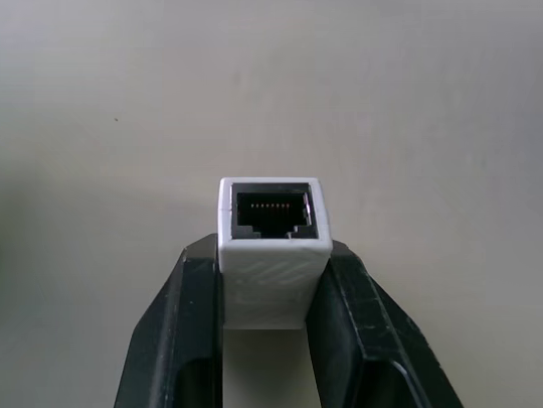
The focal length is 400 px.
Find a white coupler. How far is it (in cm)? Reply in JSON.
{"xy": [273, 247], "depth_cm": 7.3}
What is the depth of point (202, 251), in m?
0.080
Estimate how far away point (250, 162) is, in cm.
12.3
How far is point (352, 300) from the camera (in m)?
0.068
